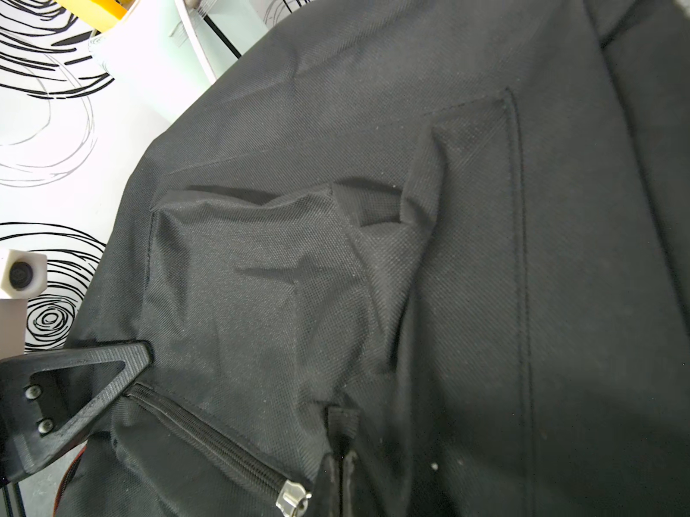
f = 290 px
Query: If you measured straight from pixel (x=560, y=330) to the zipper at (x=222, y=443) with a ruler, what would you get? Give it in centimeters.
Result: 14.0 centimeters.
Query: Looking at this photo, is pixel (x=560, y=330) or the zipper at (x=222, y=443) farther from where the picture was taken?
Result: The zipper at (x=222, y=443).
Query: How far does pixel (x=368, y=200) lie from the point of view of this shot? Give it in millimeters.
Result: 115 millimeters.
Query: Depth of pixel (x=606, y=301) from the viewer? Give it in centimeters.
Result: 7.3 centimeters.
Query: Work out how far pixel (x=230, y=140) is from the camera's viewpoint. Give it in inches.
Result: 7.1 inches.
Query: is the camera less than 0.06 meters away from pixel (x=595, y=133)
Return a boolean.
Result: False
